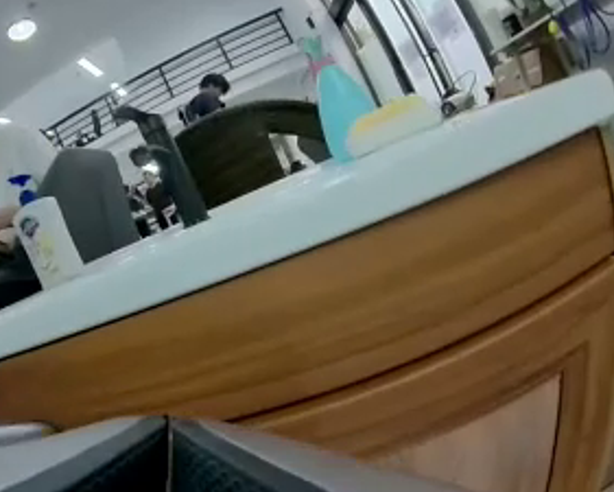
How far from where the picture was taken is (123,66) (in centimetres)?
541.1

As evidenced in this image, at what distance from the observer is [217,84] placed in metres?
2.593

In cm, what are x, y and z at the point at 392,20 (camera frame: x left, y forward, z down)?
(-118.5, 378.2, -264.3)

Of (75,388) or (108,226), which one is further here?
(108,226)

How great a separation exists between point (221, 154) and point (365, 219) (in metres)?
0.635

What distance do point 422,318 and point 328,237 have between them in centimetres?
6.2

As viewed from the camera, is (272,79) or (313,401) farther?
(272,79)

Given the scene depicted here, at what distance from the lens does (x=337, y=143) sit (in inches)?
17.83

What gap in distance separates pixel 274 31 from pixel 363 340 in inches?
275.09

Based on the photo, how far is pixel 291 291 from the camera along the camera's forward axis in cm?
15.3

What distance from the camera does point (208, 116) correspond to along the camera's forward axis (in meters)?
0.670

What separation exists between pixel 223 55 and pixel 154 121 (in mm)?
6363

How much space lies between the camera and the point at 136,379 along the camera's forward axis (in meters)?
0.147

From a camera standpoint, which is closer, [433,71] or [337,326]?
[337,326]

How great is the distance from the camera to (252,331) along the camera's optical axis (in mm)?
152

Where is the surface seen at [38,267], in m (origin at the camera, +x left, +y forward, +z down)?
(0.415, 0.401, 0.033)

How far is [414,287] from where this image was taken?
162 mm
